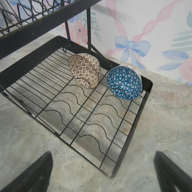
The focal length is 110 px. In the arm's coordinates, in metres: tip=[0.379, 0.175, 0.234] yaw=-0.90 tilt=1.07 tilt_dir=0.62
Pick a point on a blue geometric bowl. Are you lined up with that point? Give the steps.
Blue geometric bowl: pixel (124, 82)
Going straight down, the gripper lands at: (94, 168)
Gap right in the image ≈ 0.081 m
Gap up in the image ≈ 0.208 m
Image right, in the arm's axes = (cos(yaw), sin(yaw)) = (cos(-0.90), sin(-0.90)) = (0.622, -0.783)
Image up, in the arm's axes = (-sin(yaw), cos(yaw)) = (0.783, 0.622)
Move = gap right * image right + gap up * image up = 0.081 * (0.622, -0.783) + 0.208 * (0.783, 0.622) = (0.213, 0.066) m
Target = tip + move = (0.379, 0.175) + (0.213, 0.066) = (0.592, 0.241) m
Distance to move = sqrt(0.213^2 + 0.066^2) = 0.223 m
Lined up (within 0.02 m)? 0.223 >= 0.02, so no
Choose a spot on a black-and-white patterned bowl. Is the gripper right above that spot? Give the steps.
Black-and-white patterned bowl: pixel (84, 71)
Going straight down, the gripper lands at: (94, 168)
Gap right in the image ≈ -0.048 m
Gap up in the image ≈ 0.282 m
Image right, in the arm's axes = (cos(yaw), sin(yaw)) = (cos(-0.90), sin(-0.90)) = (0.622, -0.783)
Image up, in the arm's axes = (-sin(yaw), cos(yaw)) = (0.783, 0.622)
Move = gap right * image right + gap up * image up = -0.048 * (0.622, -0.783) + 0.282 * (0.783, 0.622) = (0.191, 0.213) m
Target = tip + move = (0.379, 0.175) + (0.191, 0.213) = (0.570, 0.388) m
Distance to move = sqrt(0.191^2 + 0.213^2) = 0.286 m
Lined up (within 0.02 m)? 0.286 >= 0.02, so no
